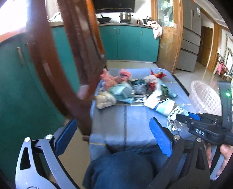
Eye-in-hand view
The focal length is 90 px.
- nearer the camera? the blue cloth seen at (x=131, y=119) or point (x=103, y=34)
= blue cloth seen at (x=131, y=119)
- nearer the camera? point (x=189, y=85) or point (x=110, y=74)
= point (x=110, y=74)
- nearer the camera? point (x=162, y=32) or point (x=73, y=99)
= point (x=73, y=99)
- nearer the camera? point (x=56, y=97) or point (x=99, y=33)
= point (x=56, y=97)
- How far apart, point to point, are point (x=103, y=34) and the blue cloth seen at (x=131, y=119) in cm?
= 162
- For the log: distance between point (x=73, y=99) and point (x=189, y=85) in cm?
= 173
